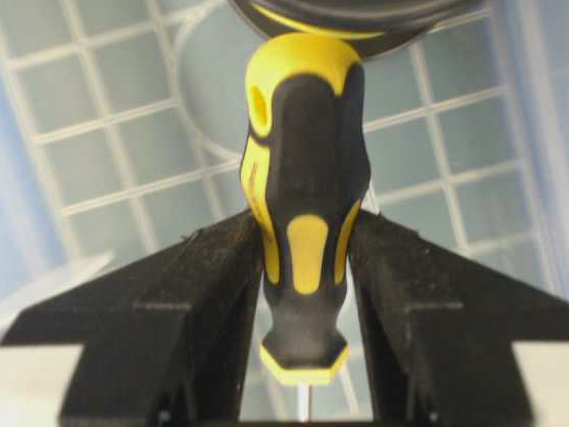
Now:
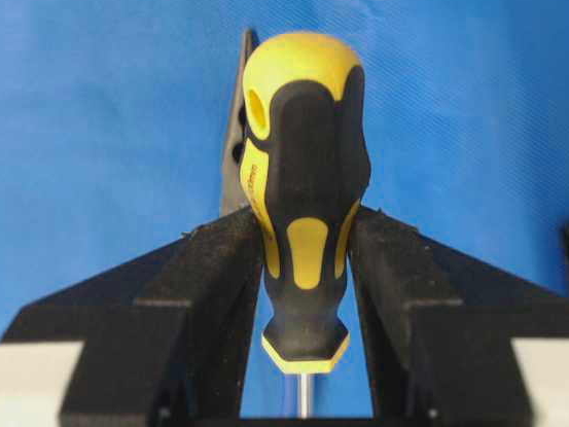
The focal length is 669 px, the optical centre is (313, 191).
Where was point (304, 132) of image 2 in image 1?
moved
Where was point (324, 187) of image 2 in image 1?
moved
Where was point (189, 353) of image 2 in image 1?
on the gripper
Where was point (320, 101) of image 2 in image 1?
moved
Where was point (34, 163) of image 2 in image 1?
out of view
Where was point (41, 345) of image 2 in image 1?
on the gripper
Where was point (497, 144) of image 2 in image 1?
out of view
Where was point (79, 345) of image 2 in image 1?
on the gripper
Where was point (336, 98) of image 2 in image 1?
moved
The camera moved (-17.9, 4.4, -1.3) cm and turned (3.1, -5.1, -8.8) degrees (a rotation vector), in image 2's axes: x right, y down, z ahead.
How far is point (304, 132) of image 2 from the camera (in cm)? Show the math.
In image 1: it moved, so can't triangulate
Depth by eye: about 11.5 cm
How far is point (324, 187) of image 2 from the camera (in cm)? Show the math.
In image 1: it moved, so can't triangulate
Depth by eye: about 12.1 cm
